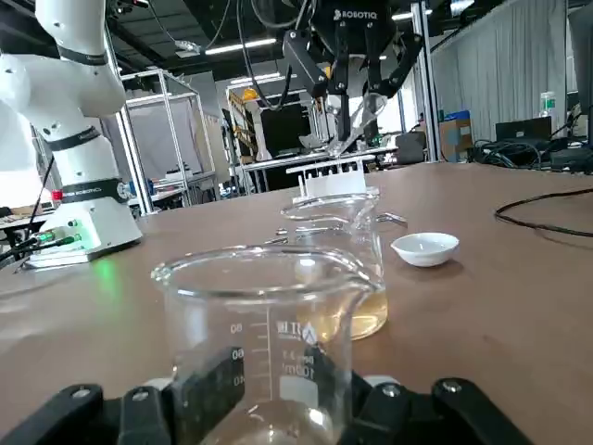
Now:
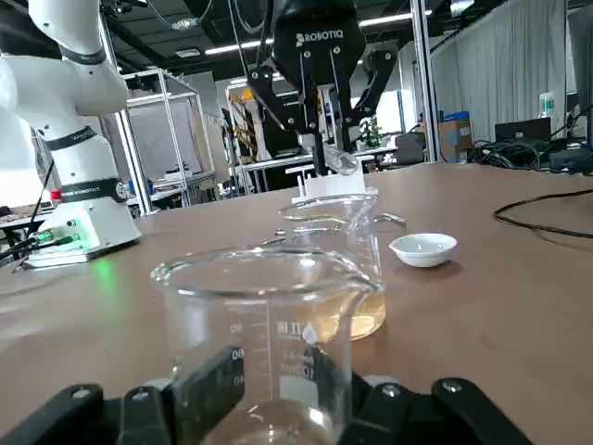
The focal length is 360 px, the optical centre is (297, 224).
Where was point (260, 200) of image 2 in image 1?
[261, 200]
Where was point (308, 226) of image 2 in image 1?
[309, 226]
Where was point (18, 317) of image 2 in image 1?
[19, 317]
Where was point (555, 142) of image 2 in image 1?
[556, 141]
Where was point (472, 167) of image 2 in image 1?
[472, 166]
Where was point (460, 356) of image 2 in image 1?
[462, 355]
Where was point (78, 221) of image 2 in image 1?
[79, 221]
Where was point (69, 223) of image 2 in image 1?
[70, 224]
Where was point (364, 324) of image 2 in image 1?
[366, 324]
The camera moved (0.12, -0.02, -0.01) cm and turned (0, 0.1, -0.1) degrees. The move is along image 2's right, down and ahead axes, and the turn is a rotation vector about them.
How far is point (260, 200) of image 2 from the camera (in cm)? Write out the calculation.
Same point in image 1: (261, 200)
Lens distortion: small
With the camera's turn undone = (261, 200) rotated by (0, -0.1, 0.1) degrees = (260, 200)
Parallax in x = 260 - 260 = 0 px, too small to triangulate
Depth by eye: about 118.2 cm
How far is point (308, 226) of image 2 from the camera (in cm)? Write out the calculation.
Same point in image 1: (309, 226)
Lens distortion: small
With the camera's turn undone = (309, 226) rotated by (0, -0.1, 0.1) degrees = (308, 226)
Parallax in x = 308 - 308 = 0 px, too small to triangulate
Depth by eye: about 25.5 cm
